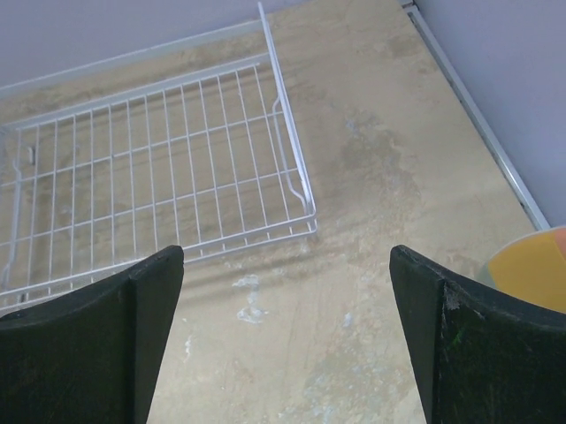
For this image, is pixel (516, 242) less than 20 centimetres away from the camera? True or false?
False
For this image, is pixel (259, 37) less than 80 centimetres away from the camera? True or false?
True
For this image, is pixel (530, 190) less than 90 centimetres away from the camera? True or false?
True
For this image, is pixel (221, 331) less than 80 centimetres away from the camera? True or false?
True
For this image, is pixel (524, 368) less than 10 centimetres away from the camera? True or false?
True
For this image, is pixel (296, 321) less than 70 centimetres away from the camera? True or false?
True
